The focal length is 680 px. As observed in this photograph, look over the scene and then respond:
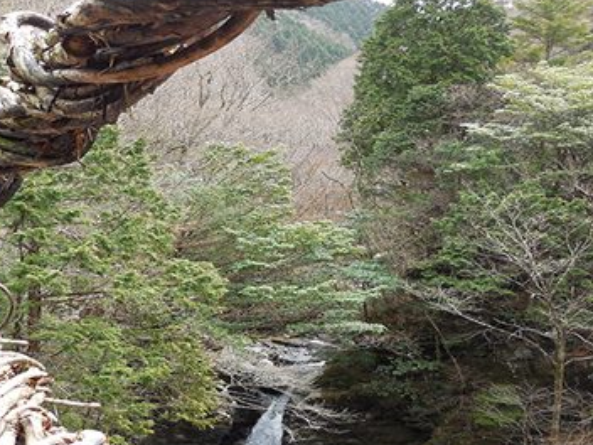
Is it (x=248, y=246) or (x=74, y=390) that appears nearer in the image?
(x=74, y=390)

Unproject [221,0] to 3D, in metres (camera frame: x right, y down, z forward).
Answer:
(-0.06, -0.19, 0.58)

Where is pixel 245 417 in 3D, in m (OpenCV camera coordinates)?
(-0.89, 3.32, 11.40)

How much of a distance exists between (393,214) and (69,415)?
20.7 feet

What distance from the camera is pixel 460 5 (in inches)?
494

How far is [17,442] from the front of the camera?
655 mm

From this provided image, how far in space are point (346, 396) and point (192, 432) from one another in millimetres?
2589

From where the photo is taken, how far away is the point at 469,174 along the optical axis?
1128cm

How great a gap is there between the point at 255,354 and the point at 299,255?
168cm

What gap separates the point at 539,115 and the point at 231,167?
452 centimetres

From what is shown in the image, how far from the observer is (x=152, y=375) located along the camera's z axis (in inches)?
277

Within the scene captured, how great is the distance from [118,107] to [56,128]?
0.42ft

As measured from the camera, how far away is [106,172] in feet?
23.5

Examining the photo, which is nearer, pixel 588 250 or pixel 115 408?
pixel 115 408

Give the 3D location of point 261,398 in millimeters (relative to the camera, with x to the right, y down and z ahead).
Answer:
(-609, 3034, 11570)

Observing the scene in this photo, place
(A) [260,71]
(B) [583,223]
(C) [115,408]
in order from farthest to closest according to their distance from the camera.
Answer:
(A) [260,71], (B) [583,223], (C) [115,408]

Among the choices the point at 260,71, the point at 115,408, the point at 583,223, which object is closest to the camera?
the point at 115,408

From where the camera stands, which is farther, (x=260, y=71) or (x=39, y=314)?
(x=260, y=71)

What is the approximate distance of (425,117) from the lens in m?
12.3

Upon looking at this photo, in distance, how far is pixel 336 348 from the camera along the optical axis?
10.9 metres

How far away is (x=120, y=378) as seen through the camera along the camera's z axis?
22.5ft

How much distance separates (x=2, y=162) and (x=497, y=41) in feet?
40.9

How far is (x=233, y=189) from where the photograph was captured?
10619 millimetres
